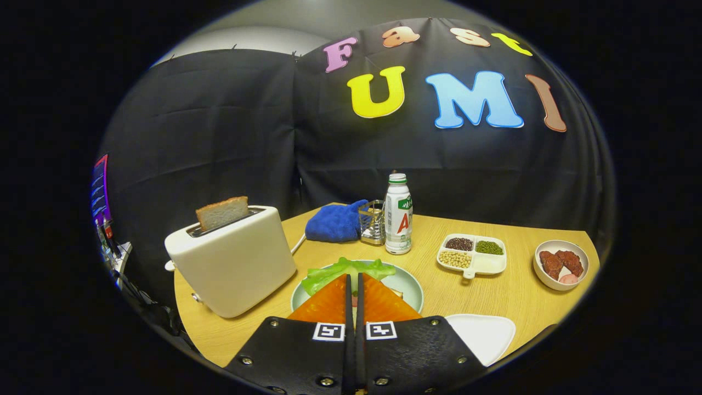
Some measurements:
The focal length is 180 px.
> Check whether the camera can see a small metal rack.
Yes
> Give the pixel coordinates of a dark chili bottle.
I don't see the dark chili bottle anywhere in the frame.
> please estimate depth for the point at x=422, y=270
The range from the camera to the point at x=422, y=270 is 324 mm.
> Which is closer to the camera if you compare the point at x=424, y=319 and the pale green plate?
Between the point at x=424, y=319 and the pale green plate, the one more in the foreground is the point at x=424, y=319.
